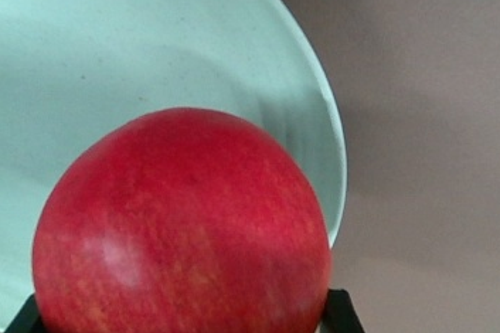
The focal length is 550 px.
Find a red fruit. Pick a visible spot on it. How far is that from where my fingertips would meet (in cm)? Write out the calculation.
Where the fingertips would meet: pixel (191, 325), depth ≈ 16.4 cm
Red fruit: pixel (182, 254), depth ≈ 11.0 cm
Ahead = object depth - fingertip depth = 11.0 - 16.4 = -5.4 cm
Right of the fingertips ≈ 0.2 cm
Down from the fingertips ≈ -3.4 cm
Distance = √(ahead² + right² + down²) = √((-5.4)² + 0.2² + (-3.4)²) = 6.4 cm
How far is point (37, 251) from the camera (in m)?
0.124
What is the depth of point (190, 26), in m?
0.184
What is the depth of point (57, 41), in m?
0.198
